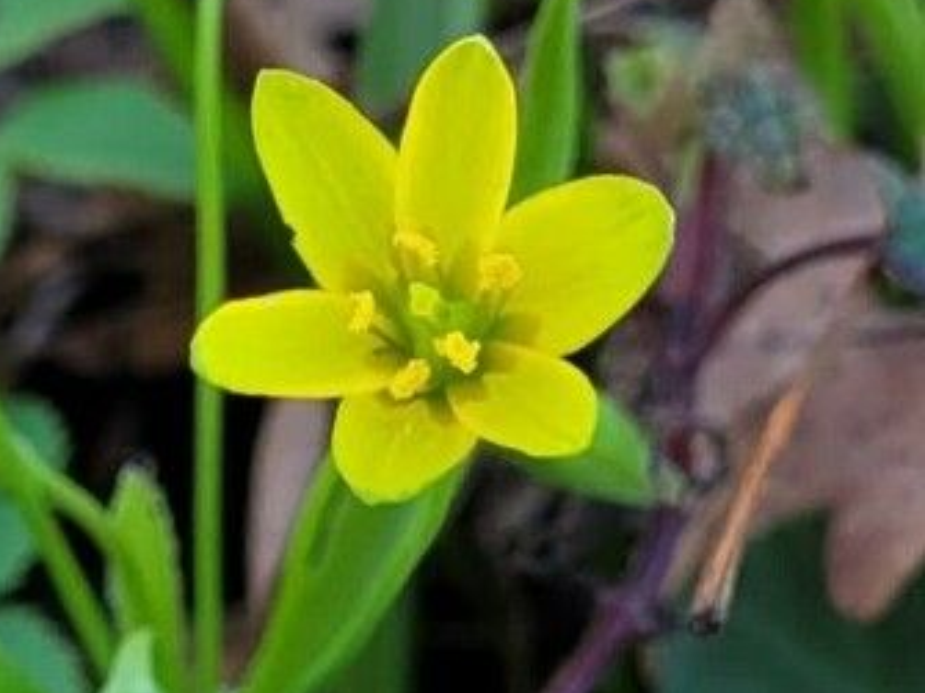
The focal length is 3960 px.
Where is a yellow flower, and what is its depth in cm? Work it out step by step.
Pixel: (429, 280)
Edge pixels: (258, 153), (595, 390)
Size in the image = sqrt((595 - 258)^2 + (390 - 153)^2) = 412 px
Real size: about 2.2 cm
Depth = focal length * real size / size in the image = 3960 * 2.2 / 412 = 21.1 cm
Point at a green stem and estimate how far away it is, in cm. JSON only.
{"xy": [205, 305], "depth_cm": 24.0}
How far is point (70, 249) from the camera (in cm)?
31.2
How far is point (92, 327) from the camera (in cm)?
30.8
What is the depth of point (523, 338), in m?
0.21
